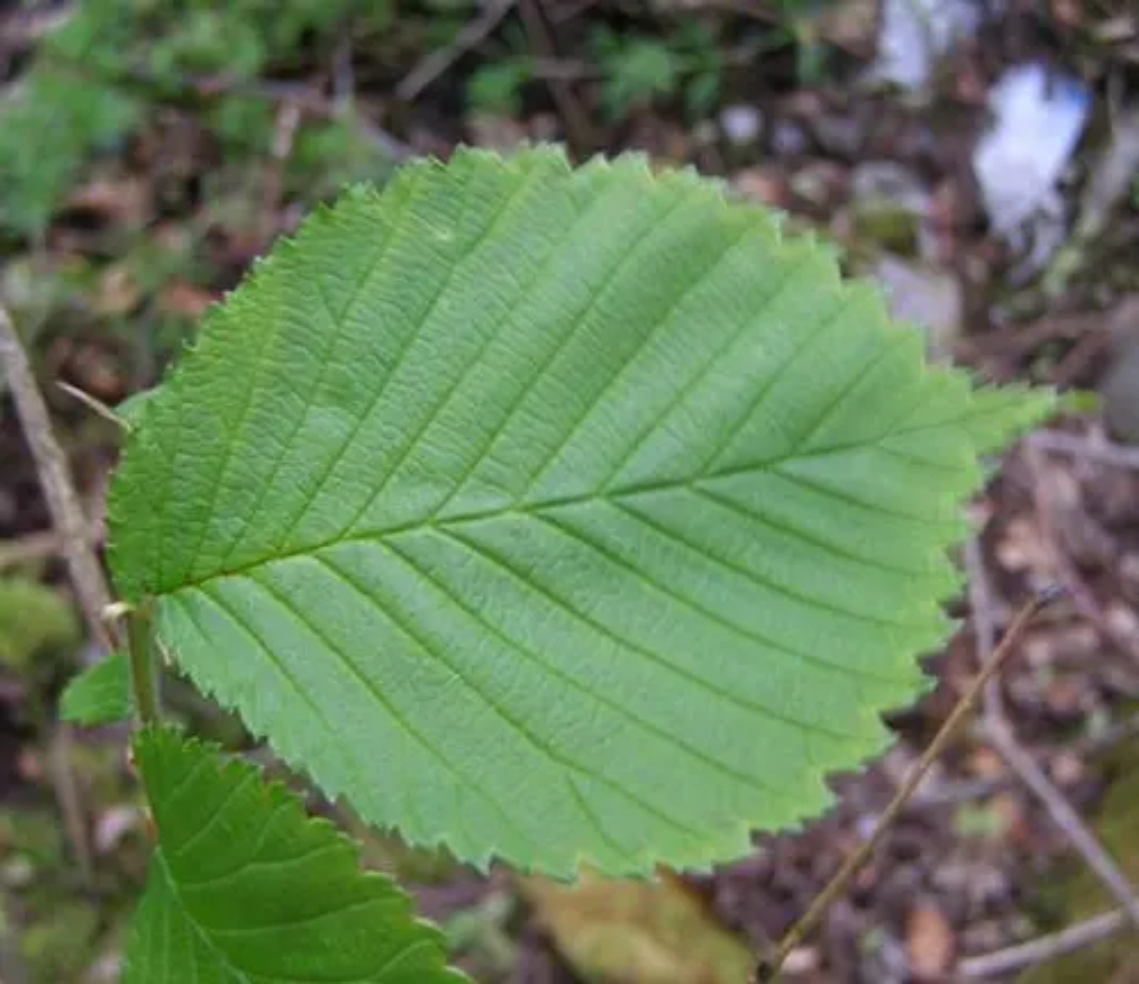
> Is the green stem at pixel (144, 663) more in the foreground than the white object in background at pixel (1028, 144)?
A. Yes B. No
A
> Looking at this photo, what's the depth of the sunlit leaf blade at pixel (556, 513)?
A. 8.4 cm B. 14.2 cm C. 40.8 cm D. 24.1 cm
D
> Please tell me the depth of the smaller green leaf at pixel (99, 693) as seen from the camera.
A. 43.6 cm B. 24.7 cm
B
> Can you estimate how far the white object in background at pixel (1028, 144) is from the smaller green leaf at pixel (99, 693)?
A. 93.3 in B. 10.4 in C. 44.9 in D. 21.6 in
D
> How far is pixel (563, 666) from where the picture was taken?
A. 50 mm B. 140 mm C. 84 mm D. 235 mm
D
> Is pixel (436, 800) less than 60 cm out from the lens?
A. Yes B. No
A
